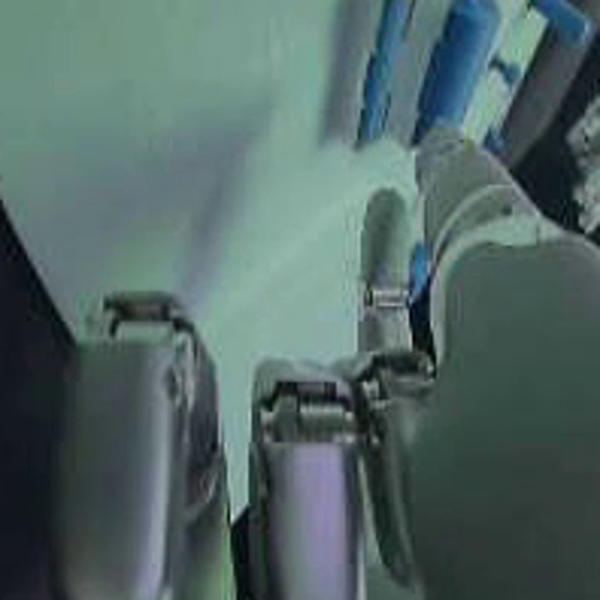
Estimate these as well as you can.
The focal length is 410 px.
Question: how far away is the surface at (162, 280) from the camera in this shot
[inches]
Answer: about 5.6 inches

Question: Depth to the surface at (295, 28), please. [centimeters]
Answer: about 12.4 centimeters

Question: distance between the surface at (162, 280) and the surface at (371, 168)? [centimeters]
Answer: about 12.7 centimeters

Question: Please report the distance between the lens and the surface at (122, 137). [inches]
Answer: about 4.1 inches

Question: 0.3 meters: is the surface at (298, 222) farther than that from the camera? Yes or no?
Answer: no

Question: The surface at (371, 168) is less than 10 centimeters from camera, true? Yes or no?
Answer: no

